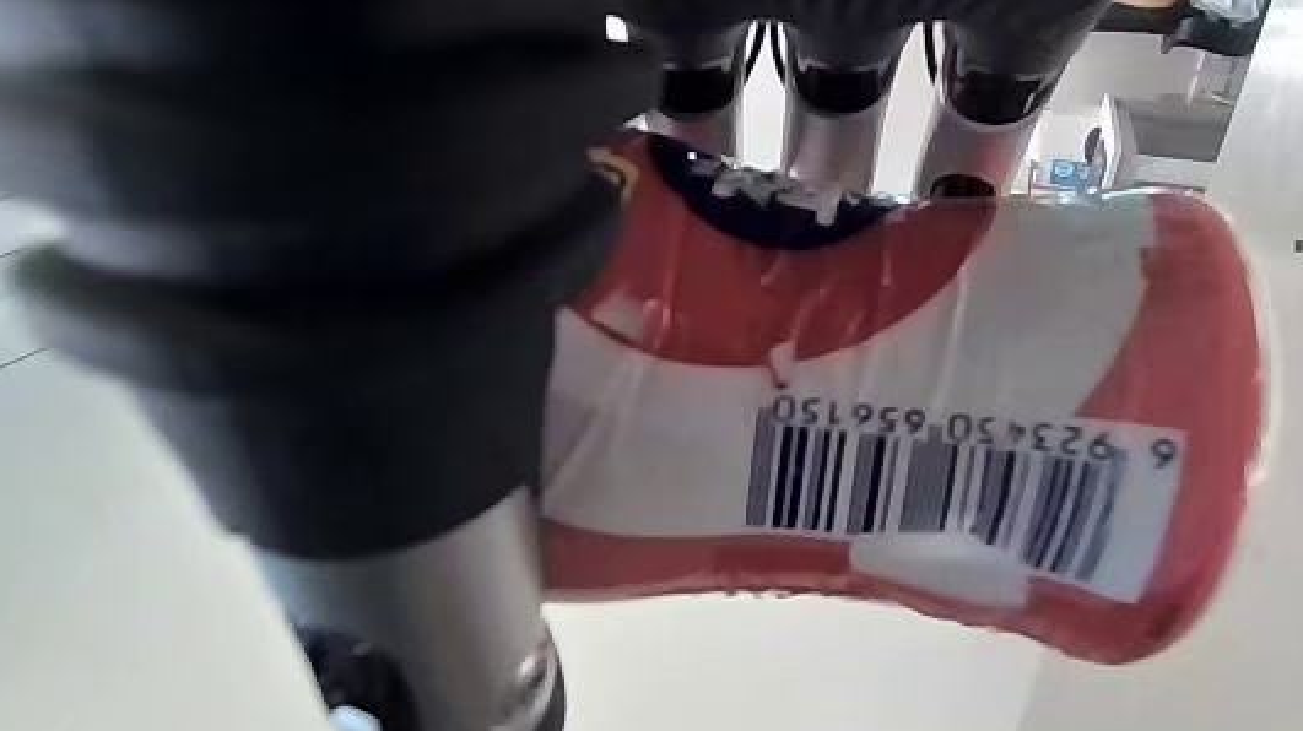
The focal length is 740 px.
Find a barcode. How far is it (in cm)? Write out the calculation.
Pixel: (918, 469)
Edge pixels: (751, 471), (1109, 518)
Size in pixels = √((1109 - 751)² + (518 - 471)²) = 361 px
Real size ≈ 4.2 cm
Depth = focal length × real size / size in pixels = 740 × 4.2 / 361 = 8.6 cm
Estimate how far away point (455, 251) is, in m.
0.06
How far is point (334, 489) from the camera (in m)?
0.06
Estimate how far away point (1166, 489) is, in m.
0.08
